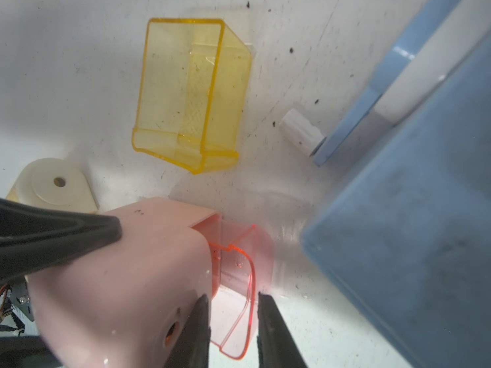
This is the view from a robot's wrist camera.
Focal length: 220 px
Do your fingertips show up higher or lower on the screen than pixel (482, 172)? lower
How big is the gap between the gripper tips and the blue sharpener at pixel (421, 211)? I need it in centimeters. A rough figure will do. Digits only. 7
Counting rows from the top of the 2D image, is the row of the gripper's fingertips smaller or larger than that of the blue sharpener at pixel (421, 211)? larger
